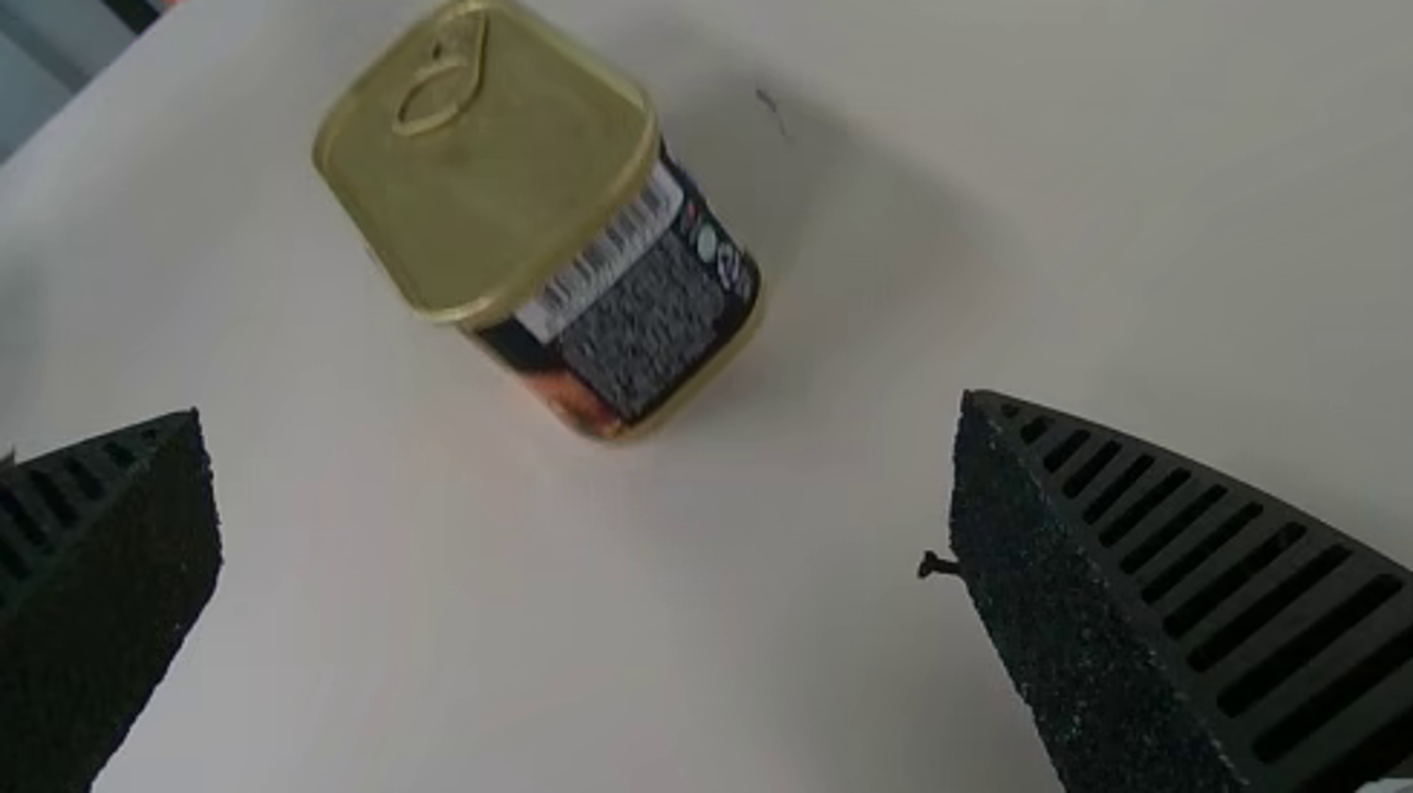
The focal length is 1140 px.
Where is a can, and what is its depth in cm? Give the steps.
Location: (506, 174)
Opposite edges: (440, 321), (654, 107)
Apparent size = sqrt((654 - 440)^2 + (321 - 107)^2) = 303 px
True size ≈ 5.2 cm
Depth = focal length * true size / apparent size = 1140 * 5.2 / 303 = 19.6 cm
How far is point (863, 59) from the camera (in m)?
0.250
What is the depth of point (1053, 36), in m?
0.223
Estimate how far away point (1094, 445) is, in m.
0.104
